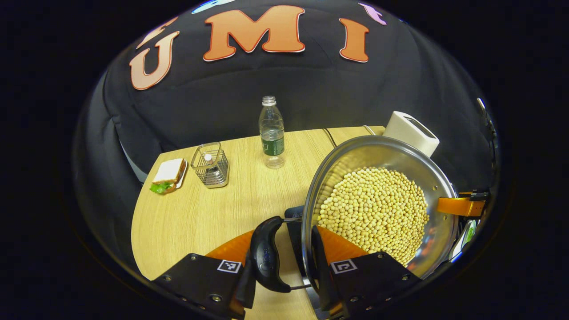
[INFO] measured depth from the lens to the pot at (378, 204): 16.2 centimeters
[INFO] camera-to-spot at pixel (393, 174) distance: 19.1 centimeters
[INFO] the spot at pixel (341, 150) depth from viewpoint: 15.7 centimeters
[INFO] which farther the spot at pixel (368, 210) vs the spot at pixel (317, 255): The spot at pixel (368, 210)
